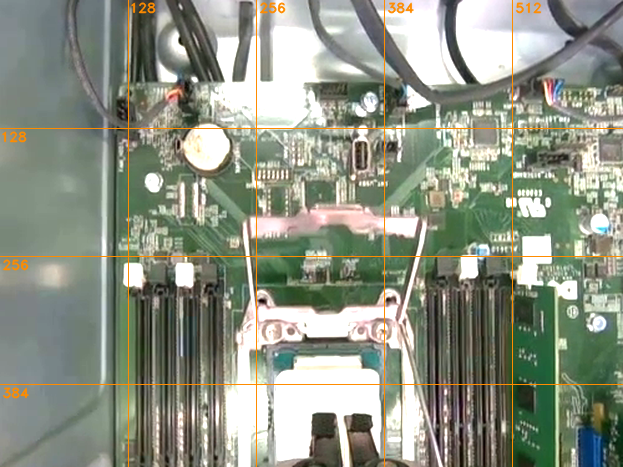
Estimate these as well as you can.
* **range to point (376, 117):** 8.6 inches
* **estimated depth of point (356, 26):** 9.2 inches
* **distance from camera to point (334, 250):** 8.5 inches
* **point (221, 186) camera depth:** 8.5 inches
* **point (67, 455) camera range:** 6.8 inches
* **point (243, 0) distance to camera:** 9.2 inches
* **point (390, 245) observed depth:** 8.5 inches
